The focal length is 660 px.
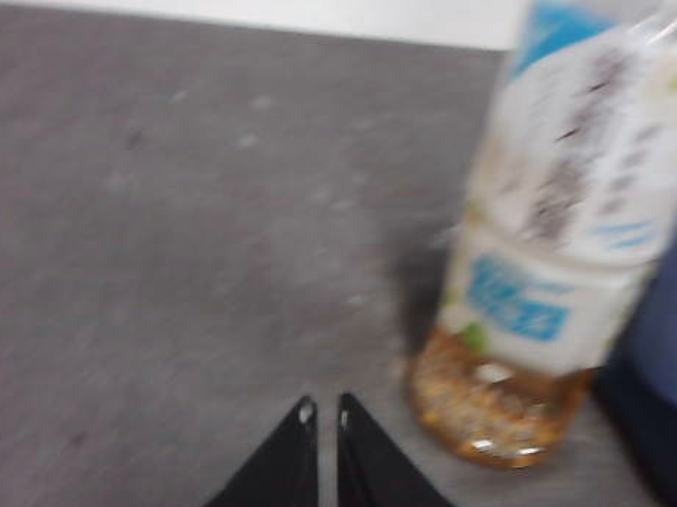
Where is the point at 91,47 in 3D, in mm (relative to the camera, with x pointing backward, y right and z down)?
(-559, -208, -174)

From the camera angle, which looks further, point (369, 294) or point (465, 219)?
point (369, 294)

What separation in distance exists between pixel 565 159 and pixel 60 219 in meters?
0.266

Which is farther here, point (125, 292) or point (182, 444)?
point (125, 292)

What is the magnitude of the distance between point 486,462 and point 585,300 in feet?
0.278

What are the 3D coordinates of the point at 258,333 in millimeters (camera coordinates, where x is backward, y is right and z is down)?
(-306, -37, 37)

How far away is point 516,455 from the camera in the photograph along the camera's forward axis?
0.259m

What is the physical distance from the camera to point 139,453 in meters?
0.243

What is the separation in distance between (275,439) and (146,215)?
0.289 m

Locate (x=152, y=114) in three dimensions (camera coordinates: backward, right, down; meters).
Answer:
(-0.473, -0.133, -0.099)

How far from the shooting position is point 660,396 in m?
0.309

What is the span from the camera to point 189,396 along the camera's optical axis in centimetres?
26.9

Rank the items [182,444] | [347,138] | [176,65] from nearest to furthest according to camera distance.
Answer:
1. [182,444]
2. [347,138]
3. [176,65]

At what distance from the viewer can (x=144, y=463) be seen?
0.787ft

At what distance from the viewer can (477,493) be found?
9.97 inches

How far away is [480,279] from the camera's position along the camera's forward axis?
226 millimetres

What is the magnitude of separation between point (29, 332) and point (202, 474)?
10.4 centimetres

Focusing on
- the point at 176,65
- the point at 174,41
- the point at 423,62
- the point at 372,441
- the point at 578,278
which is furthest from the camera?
the point at 423,62

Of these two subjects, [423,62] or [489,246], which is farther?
[423,62]

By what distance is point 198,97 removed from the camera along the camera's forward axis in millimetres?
513

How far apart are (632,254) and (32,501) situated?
21.0 centimetres

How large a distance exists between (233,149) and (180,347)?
0.195 m

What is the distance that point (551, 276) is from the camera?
0.212 metres
